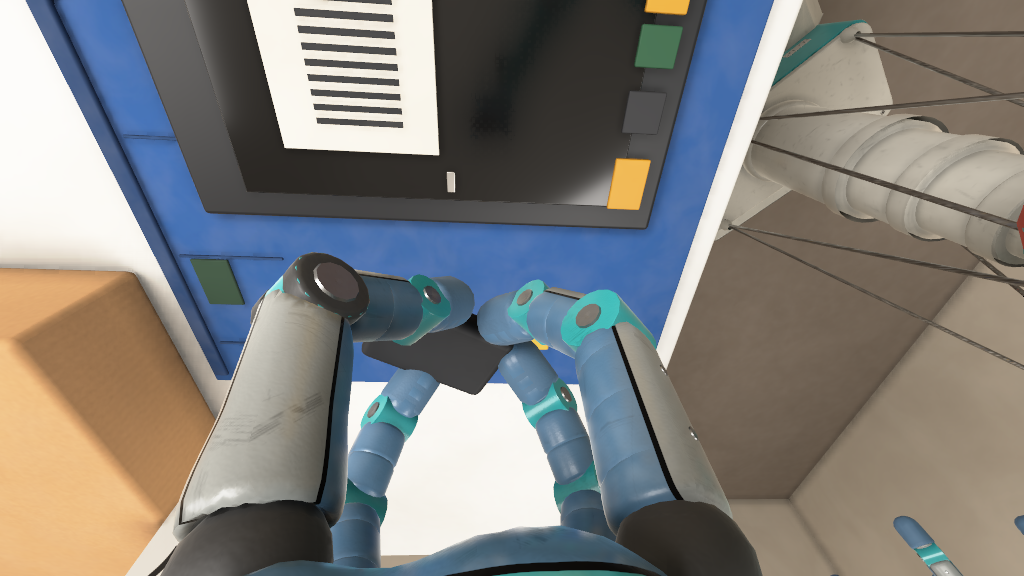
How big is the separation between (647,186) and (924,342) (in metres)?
1.925

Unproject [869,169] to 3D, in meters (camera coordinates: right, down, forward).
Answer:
(0.563, -0.186, 0.579)

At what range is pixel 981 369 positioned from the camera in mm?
1315

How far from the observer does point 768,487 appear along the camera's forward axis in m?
2.066

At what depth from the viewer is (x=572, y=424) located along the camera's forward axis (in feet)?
0.375

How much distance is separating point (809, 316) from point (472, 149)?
163.5cm

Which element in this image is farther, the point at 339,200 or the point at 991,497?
the point at 991,497

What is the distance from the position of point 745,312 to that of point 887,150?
95.7cm

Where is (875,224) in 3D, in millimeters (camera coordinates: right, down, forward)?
(1222, -213, 1236)

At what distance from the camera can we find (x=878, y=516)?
1.645m

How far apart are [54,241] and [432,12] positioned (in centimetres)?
47.6

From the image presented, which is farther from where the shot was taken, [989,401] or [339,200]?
[989,401]

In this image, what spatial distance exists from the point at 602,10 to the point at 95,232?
1.811 ft

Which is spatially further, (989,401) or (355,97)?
(989,401)

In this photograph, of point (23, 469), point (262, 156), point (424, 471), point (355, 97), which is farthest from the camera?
point (424, 471)

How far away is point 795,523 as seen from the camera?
2021 millimetres

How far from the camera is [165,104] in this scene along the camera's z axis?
0.320m

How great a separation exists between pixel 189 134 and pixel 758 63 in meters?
0.518

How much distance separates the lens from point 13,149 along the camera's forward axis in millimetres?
349

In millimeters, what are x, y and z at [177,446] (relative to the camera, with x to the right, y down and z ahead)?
(-436, 206, 479)

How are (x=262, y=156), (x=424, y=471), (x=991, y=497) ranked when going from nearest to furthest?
(x=262, y=156) → (x=424, y=471) → (x=991, y=497)

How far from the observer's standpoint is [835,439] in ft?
6.082

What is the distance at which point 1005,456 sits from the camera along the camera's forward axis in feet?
4.095
